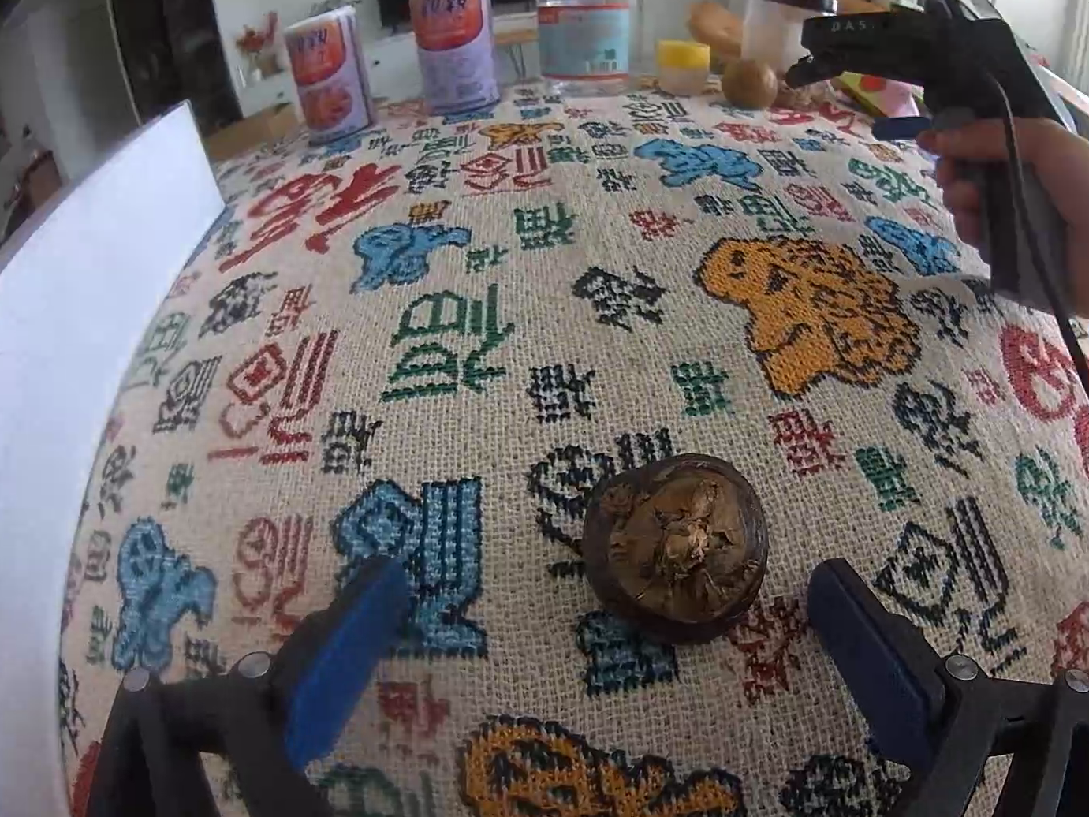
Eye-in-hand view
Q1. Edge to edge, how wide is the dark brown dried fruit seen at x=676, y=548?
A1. The span of the dark brown dried fruit seen at x=676, y=548 from edge to edge is 1.6in.

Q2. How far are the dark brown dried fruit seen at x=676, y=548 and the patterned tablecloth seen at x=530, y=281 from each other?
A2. From the dark brown dried fruit seen at x=676, y=548 to the patterned tablecloth seen at x=530, y=281 it is 5.1in.

